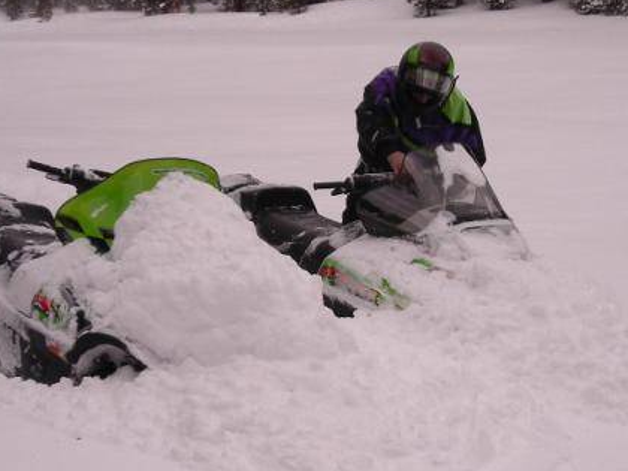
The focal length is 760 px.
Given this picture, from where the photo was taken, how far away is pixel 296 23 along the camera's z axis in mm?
31117

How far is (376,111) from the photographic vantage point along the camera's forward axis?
18.2 ft

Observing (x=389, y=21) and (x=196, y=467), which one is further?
(x=389, y=21)

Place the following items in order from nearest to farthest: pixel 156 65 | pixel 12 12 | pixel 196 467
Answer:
1. pixel 196 467
2. pixel 156 65
3. pixel 12 12

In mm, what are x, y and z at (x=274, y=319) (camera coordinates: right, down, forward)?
(-173, 375, 3376)

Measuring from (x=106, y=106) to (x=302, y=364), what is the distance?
12.7m

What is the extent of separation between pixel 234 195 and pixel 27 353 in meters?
2.36

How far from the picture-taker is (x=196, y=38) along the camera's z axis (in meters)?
27.4

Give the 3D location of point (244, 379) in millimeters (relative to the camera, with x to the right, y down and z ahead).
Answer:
(-291, 608, 3193)

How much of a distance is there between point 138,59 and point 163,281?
19.2 meters

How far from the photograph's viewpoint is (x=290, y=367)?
10.7 feet

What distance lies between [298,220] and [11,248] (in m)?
2.05

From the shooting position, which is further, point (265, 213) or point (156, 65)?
point (156, 65)

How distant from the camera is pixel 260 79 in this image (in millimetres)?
17994

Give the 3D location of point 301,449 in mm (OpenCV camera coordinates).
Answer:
(-48, 809, 2823)

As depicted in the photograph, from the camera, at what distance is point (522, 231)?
7.29 m

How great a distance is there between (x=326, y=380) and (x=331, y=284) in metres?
1.75

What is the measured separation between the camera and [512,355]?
12.4 feet

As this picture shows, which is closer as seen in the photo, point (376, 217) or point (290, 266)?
point (290, 266)

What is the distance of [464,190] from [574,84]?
1244cm

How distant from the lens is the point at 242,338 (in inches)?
131

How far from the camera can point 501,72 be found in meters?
18.0

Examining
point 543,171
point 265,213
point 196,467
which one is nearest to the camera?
point 196,467
